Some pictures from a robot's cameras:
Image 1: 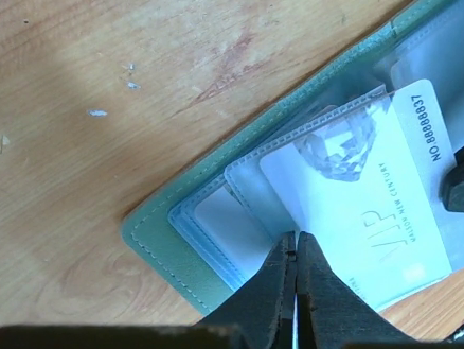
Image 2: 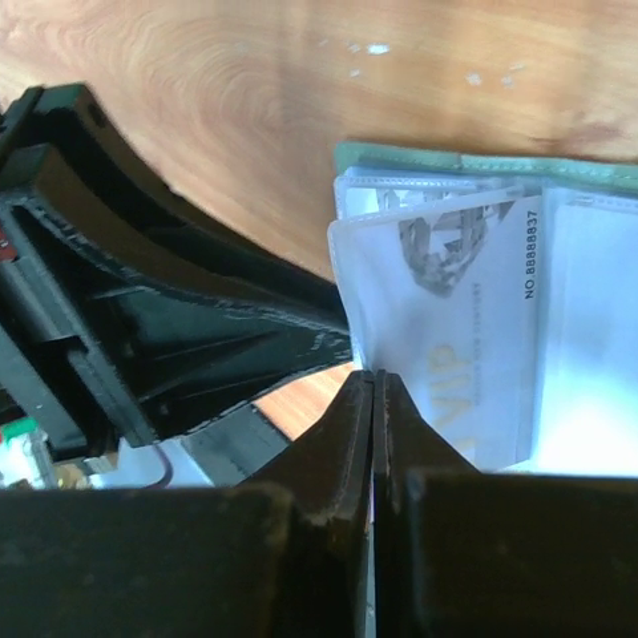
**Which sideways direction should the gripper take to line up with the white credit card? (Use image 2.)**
right

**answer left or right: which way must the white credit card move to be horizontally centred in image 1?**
left

